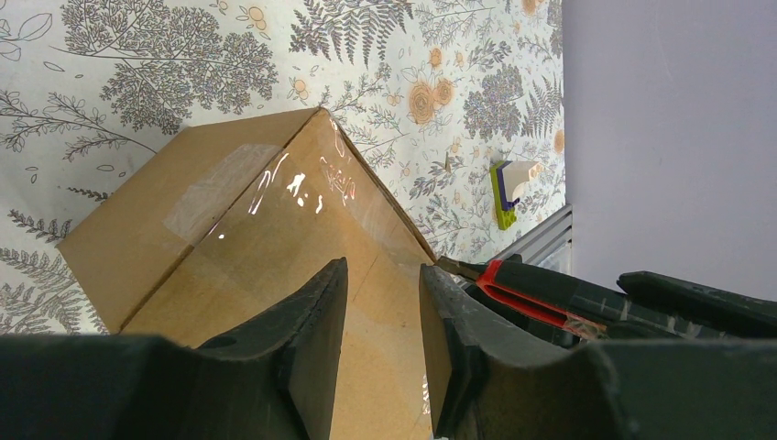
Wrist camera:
Question for the scene: gripper goes 0.3 in ahead in its facing direction — is the box at column 257, row 201 still beyond it?
yes

How far to the side of the end effector does the box at column 257, row 201 lie?
1.8 in left

